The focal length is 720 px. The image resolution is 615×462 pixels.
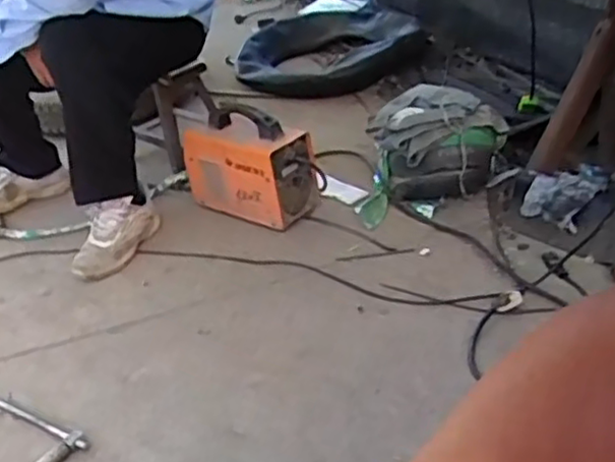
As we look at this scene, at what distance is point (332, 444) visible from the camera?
102.7 centimetres

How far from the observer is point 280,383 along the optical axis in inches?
44.87

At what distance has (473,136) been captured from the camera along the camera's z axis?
4.341ft

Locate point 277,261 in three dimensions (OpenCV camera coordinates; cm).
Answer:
(-5.8, 5.7, 136.6)

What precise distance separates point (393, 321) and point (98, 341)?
520 mm

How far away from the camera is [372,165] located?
1.579 metres

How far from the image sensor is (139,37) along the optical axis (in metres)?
1.413

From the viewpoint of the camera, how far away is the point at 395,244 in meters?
1.365

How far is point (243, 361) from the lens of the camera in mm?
1189

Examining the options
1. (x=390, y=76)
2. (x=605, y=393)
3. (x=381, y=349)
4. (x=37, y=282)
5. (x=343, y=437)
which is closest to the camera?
(x=605, y=393)

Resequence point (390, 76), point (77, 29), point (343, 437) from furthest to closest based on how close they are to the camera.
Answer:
1. point (390, 76)
2. point (77, 29)
3. point (343, 437)

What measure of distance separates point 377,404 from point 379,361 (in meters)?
0.085

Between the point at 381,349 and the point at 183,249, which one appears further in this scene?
the point at 183,249

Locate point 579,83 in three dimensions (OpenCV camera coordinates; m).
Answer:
(0.474, -0.256, 1.237)

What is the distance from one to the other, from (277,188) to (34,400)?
569mm

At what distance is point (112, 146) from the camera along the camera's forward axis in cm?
141.3

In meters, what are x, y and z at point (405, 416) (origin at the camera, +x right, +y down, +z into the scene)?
(0.139, 0.264, 1.016)

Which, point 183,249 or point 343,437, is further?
point 183,249

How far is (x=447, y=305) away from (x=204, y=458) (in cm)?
46.8

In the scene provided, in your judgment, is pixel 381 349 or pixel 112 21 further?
pixel 112 21

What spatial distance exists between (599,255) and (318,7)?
102.9 centimetres

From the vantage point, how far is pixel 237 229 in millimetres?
1488

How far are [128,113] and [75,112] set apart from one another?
0.409ft
